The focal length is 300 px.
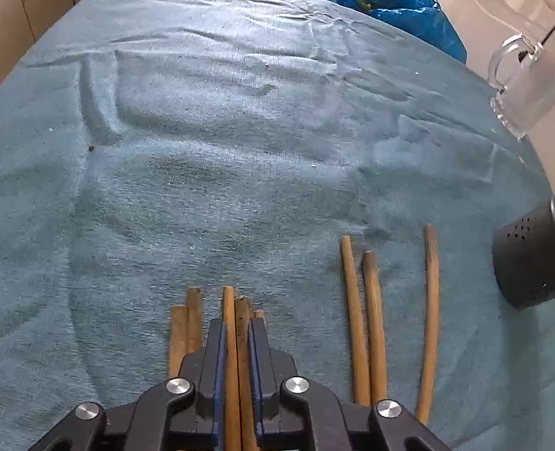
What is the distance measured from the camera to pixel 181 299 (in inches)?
5.10

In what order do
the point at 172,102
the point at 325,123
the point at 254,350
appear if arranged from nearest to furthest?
1. the point at 254,350
2. the point at 172,102
3. the point at 325,123

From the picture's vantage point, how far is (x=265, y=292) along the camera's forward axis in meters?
0.142

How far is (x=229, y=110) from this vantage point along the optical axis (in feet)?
0.615

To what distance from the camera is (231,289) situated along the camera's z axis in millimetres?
137

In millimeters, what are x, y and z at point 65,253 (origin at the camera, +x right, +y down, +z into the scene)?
(-107, 12, 122)

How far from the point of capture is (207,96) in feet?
0.621

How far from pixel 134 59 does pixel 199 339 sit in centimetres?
21.8

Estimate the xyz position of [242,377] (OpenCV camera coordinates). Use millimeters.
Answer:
(-14, 68, 120)

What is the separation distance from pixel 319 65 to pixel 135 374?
269mm

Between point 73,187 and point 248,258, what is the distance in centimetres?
10.7

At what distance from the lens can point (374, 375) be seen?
0.440 ft

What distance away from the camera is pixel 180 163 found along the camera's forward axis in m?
0.160

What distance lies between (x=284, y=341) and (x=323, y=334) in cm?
2.1

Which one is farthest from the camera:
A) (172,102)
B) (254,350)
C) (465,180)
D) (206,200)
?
(465,180)

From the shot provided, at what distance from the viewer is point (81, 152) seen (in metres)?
0.148

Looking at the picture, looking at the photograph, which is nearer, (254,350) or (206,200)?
(254,350)

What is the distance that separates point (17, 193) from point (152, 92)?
115mm

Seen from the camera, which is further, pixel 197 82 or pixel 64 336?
pixel 197 82

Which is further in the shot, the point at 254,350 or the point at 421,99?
the point at 421,99

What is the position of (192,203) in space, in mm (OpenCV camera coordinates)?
(-44, -12, 152)

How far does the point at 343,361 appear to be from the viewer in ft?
0.450

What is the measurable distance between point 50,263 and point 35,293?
0.018 m
